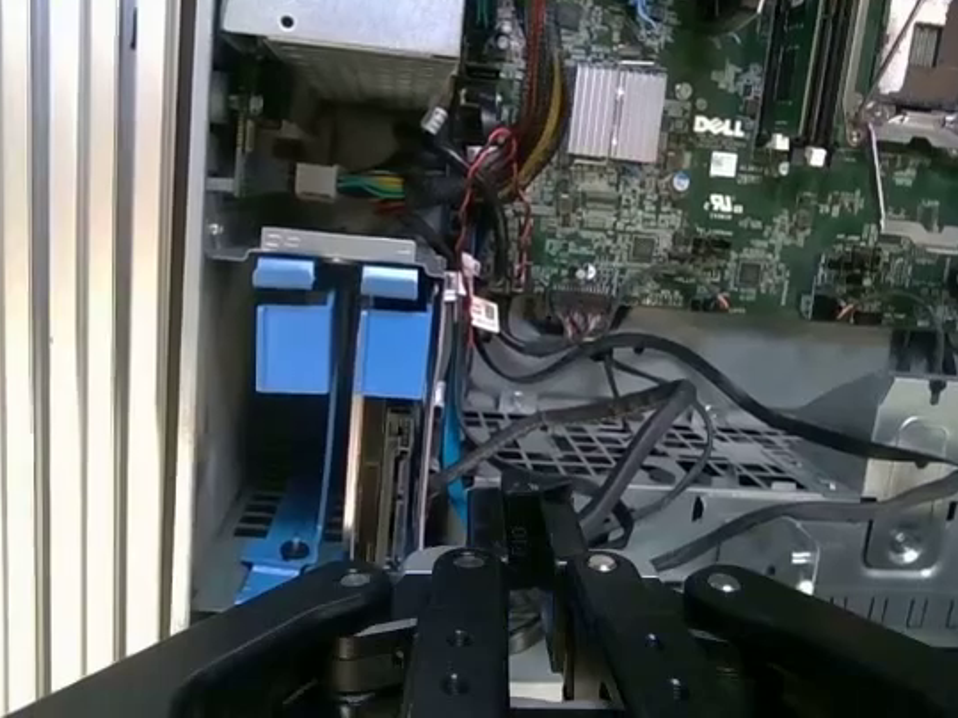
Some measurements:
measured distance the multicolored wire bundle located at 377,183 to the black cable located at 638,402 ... 18.6 cm.
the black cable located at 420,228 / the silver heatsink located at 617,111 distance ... 12.2 cm.
